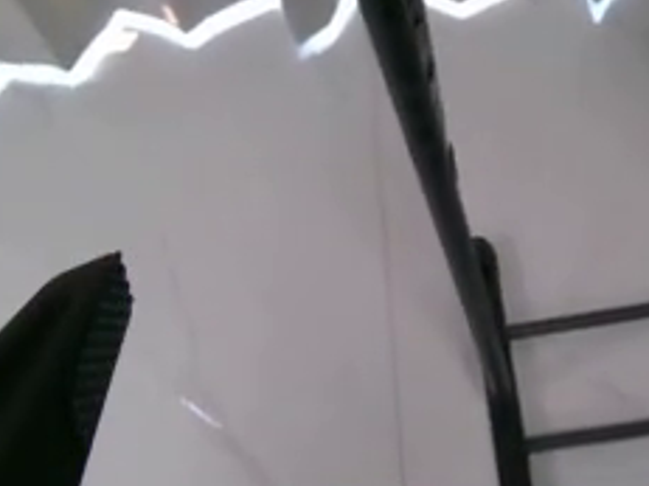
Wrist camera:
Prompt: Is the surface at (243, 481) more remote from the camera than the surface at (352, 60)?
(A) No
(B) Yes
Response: A

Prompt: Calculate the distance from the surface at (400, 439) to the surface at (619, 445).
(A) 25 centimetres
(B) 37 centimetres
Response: A

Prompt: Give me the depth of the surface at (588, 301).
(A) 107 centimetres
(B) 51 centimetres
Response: A

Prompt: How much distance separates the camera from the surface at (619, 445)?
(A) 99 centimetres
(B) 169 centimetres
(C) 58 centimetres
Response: A

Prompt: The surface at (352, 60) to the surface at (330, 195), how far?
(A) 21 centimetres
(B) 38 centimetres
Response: A

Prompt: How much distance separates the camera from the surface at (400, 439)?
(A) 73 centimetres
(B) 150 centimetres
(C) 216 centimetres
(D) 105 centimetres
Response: D

